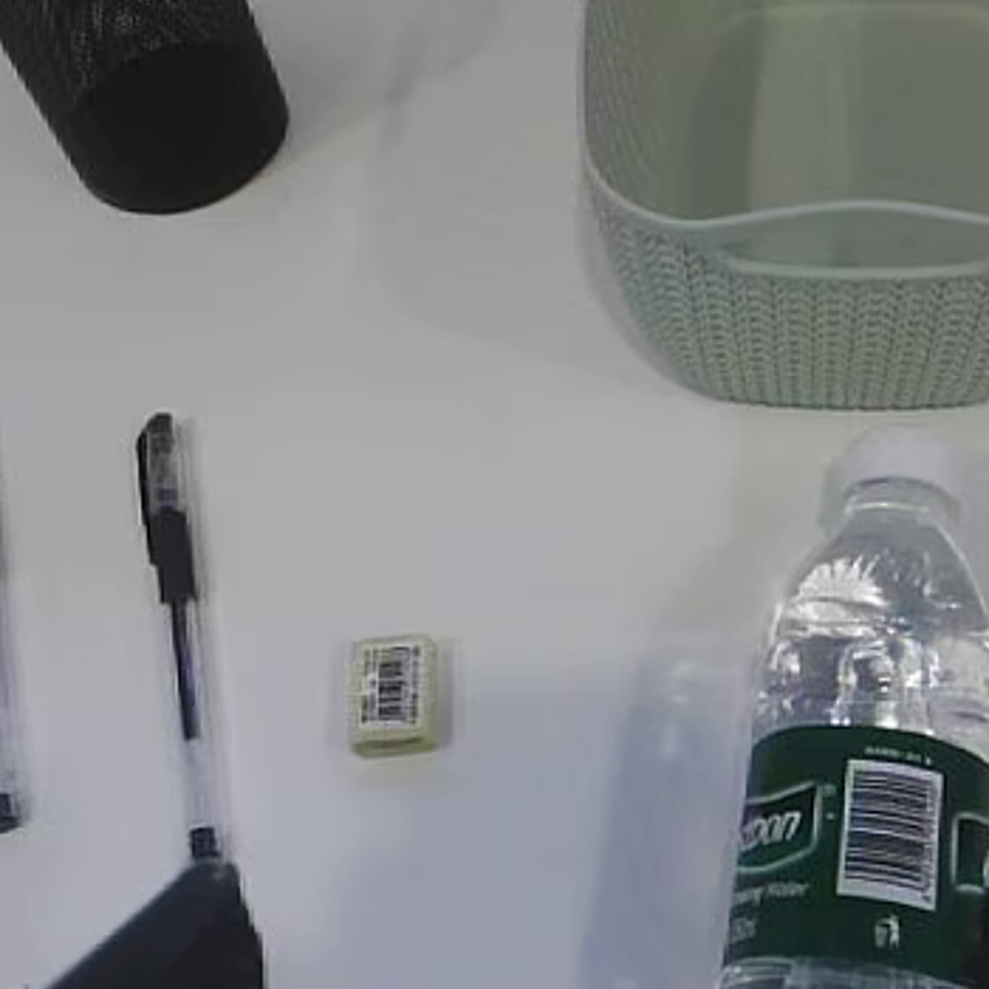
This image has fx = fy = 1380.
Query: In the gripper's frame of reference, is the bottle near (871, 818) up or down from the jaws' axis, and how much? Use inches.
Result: down: 4 in
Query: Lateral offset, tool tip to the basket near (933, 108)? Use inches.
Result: right: 5 in
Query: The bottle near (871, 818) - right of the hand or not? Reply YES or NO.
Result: YES
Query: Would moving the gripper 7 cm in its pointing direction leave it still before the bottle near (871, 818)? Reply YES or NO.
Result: YES
